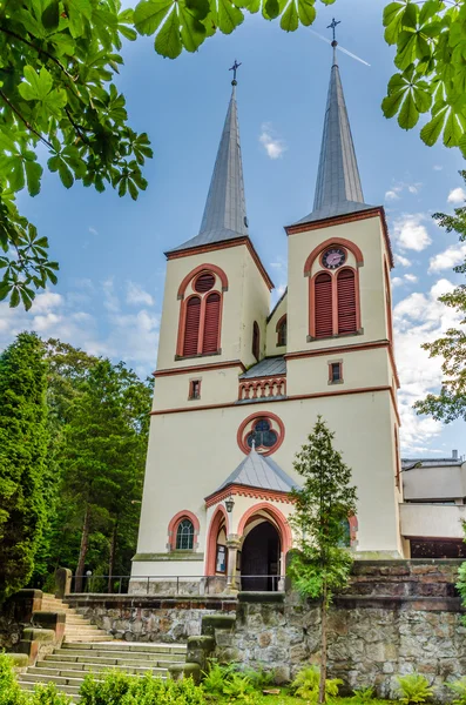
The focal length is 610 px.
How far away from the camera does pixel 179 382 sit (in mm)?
26438

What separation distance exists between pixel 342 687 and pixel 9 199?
35.3ft

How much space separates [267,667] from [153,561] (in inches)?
469

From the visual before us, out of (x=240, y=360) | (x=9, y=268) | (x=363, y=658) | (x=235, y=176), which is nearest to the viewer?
(x=9, y=268)

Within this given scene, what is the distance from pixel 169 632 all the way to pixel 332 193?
2069 cm

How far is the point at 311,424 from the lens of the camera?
2322cm

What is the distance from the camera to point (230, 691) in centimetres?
1091

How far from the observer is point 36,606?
16250mm

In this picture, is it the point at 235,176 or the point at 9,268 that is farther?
the point at 235,176

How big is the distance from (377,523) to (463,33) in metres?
20.0

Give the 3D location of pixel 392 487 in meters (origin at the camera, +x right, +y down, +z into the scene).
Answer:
(5.52, 4.64, 21.02)

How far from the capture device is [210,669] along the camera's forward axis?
1202cm

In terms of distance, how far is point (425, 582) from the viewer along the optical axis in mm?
11438

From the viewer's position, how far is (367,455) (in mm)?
21812

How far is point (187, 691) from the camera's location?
26.3ft

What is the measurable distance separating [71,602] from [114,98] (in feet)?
57.6

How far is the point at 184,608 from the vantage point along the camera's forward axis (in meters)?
15.8

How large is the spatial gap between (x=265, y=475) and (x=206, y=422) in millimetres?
4513

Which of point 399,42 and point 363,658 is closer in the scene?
point 399,42

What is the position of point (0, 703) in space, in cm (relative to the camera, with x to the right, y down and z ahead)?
(-305, 459, 797)

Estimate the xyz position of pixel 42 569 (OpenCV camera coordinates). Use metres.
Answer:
(-8.38, 9.54, 26.80)

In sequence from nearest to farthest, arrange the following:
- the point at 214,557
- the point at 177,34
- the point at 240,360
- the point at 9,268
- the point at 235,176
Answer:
the point at 177,34 → the point at 9,268 → the point at 214,557 → the point at 240,360 → the point at 235,176

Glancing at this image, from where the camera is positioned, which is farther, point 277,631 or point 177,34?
point 277,631
